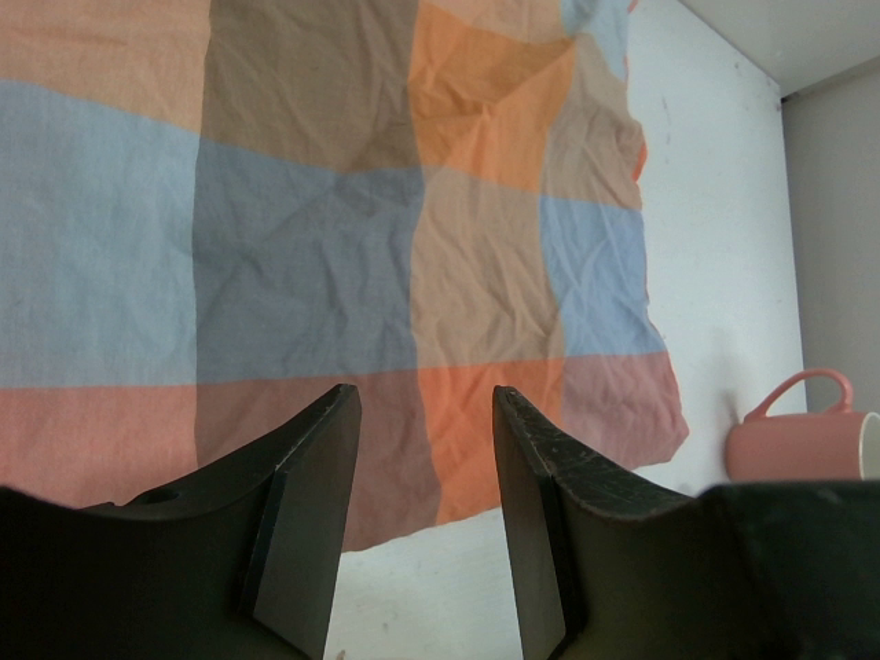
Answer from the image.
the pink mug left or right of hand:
right
